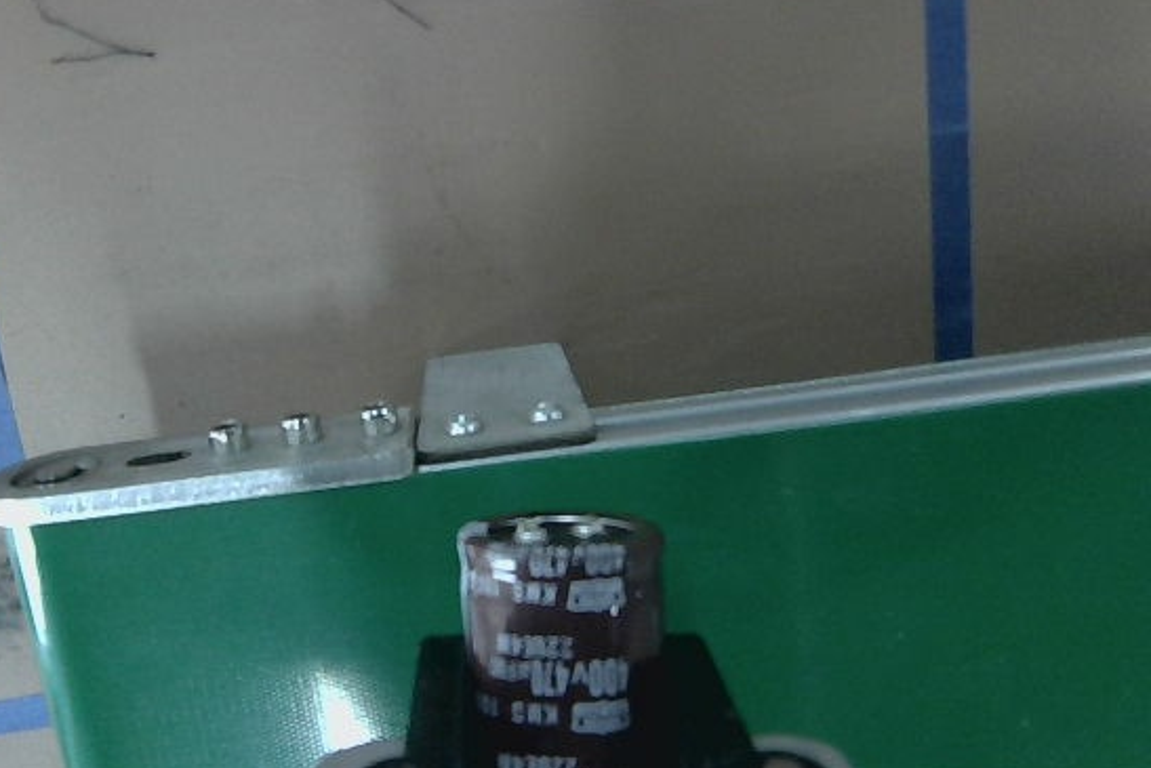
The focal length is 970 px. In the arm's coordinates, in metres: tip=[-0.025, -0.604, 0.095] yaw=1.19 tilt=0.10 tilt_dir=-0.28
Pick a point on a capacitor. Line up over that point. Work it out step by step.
Capacitor: pixel (558, 590)
Spot straight below the gripper: (558, 695)
Gap right in the picture ≈ -0.002 m
Gap up in the picture ≈ 0.032 m
Picture right, in the arm's axes = (cos(yaw), sin(yaw)) = (cos(1.19), sin(1.19)) = (0.372, 0.928)
Picture up, in the arm's axes = (-sin(yaw), cos(yaw)) = (-0.928, 0.372)
Move = gap right * picture right + gap up * picture up = -0.002 * (0.372, 0.928) + 0.032 * (-0.928, 0.372) = (-0.030, 0.010) m
Goal = tip + move = (-0.025, -0.604) + (-0.030, 0.010) = (-0.055, -0.594) m
Length of the move = sqrt((-0.030)^2 + 0.010^2) = 0.032 m
Already lined up (within 0.02 m)? 0.032 >= 0.02, so no
